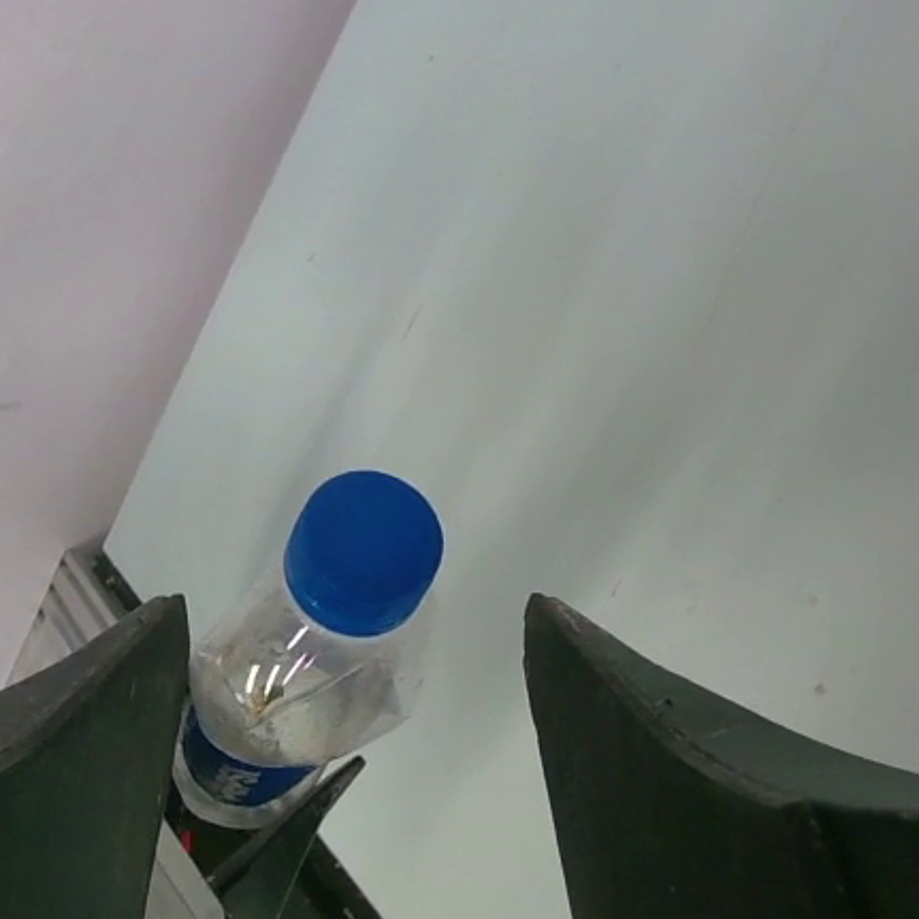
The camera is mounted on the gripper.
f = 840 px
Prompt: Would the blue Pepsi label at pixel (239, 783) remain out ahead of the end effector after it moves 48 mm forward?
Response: No.

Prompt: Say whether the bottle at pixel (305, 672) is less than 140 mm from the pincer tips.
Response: Yes.

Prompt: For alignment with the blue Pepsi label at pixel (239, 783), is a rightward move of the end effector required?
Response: No.

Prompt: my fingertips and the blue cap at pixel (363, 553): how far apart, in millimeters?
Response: 15 mm.

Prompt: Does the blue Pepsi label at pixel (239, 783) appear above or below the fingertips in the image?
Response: Below.

